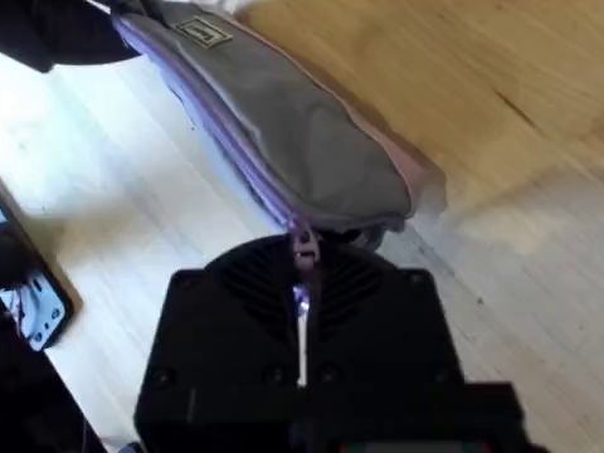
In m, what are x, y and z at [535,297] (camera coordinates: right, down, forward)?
(0.136, 0.041, 0.270)

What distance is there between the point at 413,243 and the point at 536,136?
95 millimetres

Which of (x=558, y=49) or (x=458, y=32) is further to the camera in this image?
(x=458, y=32)

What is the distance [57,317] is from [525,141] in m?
0.43

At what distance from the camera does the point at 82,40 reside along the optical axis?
26.6cm

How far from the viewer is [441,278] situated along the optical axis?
29.3cm

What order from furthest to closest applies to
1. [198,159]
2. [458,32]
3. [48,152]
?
[48,152] > [198,159] > [458,32]

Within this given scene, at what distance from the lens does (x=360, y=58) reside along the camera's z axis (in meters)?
0.30

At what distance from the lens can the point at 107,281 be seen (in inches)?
16.62

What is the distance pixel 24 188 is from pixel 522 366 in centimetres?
47.0

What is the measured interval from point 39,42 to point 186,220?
166 mm

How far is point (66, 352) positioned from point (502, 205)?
0.42 m

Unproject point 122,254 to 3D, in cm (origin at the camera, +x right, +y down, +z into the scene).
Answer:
(-16.1, 2.5, 41.2)

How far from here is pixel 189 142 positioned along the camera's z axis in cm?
37.1

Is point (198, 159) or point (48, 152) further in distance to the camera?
point (48, 152)

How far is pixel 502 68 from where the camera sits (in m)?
0.27

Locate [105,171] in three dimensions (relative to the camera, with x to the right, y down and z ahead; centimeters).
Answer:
(-17.8, -5.0, 41.4)

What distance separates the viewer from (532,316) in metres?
0.27

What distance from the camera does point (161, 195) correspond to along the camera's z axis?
1.270ft

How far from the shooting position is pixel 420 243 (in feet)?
0.97

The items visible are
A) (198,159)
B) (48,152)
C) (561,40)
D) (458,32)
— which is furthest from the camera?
(48,152)

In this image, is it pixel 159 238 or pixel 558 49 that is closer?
pixel 558 49

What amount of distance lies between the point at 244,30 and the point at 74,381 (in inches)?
14.57
